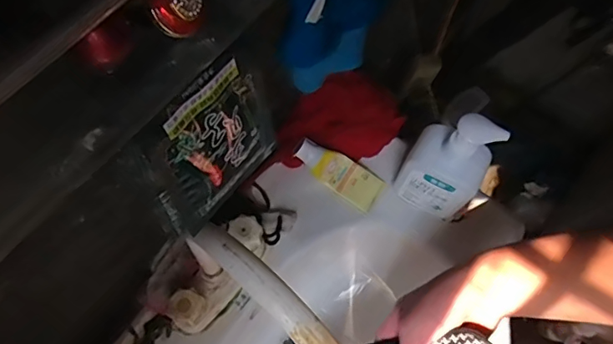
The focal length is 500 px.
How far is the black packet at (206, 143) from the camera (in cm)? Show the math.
Edges: (254, 72), (137, 189)
True size ≈ 9.6 cm
Size in pixels = sqrt((254 - 137)^2 + (189 - 72)^2) = 165 px
Distance = focal length * true size / size in pixels = 500 * 9.6 / 165 = 29.1 cm
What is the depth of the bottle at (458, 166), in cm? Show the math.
Edges: (478, 113), (422, 211)
True size ≈ 12.4 cm
Size in pixels = sqrt((478 - 422)^2 + (211 - 113)^2) = 113 px
Distance = focal length * true size / size in pixels = 500 * 12.4 / 113 = 54.9 cm
